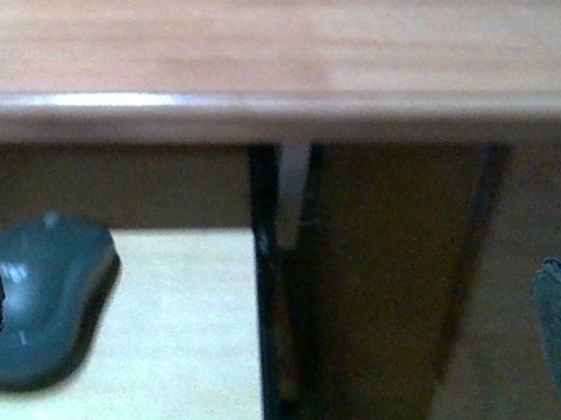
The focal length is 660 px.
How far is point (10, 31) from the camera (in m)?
0.374
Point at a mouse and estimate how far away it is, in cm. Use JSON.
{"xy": [48, 297], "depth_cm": 26.3}
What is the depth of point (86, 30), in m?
0.374
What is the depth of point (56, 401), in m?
0.255
